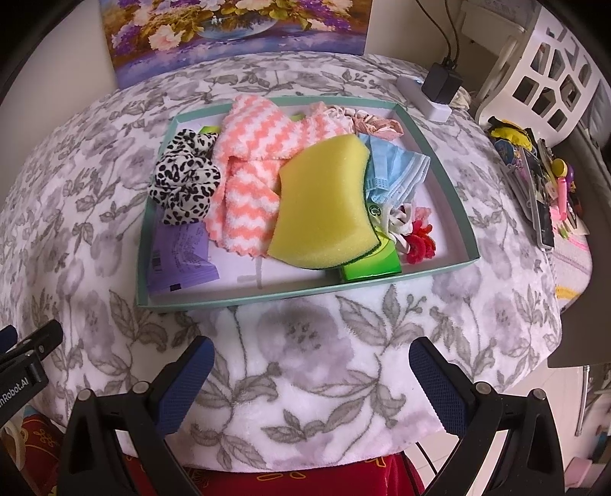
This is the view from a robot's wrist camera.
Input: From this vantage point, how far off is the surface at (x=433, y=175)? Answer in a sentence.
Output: The estimated depth of the surface at (x=433, y=175) from the camera is 21.7 cm.
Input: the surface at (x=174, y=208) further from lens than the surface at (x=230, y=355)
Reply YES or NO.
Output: NO
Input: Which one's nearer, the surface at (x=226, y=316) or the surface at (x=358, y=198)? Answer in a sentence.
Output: From the camera's viewpoint, the closer of the surface at (x=226, y=316) and the surface at (x=358, y=198) is the surface at (x=358, y=198).
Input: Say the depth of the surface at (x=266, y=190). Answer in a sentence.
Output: The camera is separated from the surface at (x=266, y=190) by 17.0 cm.
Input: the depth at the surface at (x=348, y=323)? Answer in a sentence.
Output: Along the camera's viewing axis, the surface at (x=348, y=323) is 17.3 cm out.
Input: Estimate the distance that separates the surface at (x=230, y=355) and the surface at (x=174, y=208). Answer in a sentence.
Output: As the crow flies, the surface at (x=230, y=355) to the surface at (x=174, y=208) is 11.1 cm.
